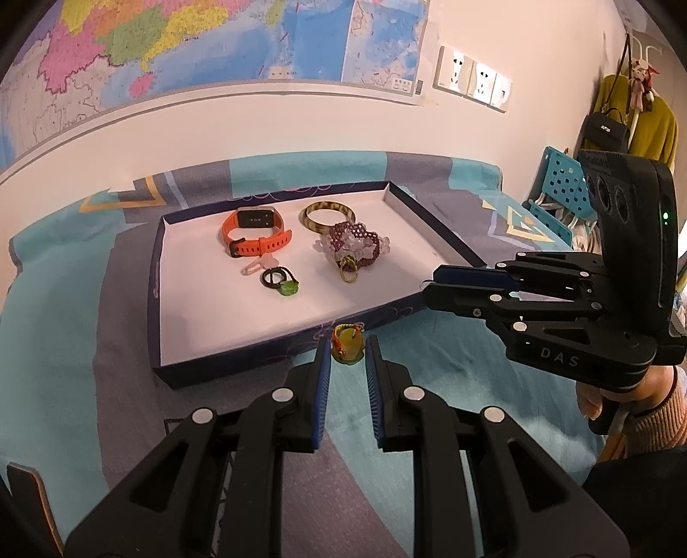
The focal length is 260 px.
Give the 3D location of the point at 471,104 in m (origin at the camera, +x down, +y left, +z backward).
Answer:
(-0.356, -0.260, -0.415)

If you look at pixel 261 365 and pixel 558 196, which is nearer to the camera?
pixel 261 365

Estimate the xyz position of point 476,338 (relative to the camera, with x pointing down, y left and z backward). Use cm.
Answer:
(5.5, -11.7, -21.3)

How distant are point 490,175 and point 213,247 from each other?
2.028 feet

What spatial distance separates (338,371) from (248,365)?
0.06m

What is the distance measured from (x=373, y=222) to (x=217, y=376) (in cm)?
24.2

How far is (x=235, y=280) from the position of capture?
0.721 ft

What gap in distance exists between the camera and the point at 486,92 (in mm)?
397

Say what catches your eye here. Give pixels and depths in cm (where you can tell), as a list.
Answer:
- small multicoloured beaded ring (347, 344)
- purple beaded bracelet (354, 246)
- green stone (281, 281): 22.3 cm
- blue chair (558, 189): 63.4 cm
- navy tray (241, 365): 15.7 cm
- tortoiseshell bangle (329, 213)

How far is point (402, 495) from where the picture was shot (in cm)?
11.7

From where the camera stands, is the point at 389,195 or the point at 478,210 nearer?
the point at 389,195

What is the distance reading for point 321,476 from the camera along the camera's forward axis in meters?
0.12

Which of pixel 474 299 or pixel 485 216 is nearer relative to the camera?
pixel 474 299

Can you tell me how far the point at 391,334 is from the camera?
20.6cm

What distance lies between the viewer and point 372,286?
24.0 cm

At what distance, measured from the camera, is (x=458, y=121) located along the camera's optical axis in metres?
0.44

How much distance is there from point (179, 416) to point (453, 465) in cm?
16.4

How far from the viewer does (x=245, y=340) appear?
0.18m
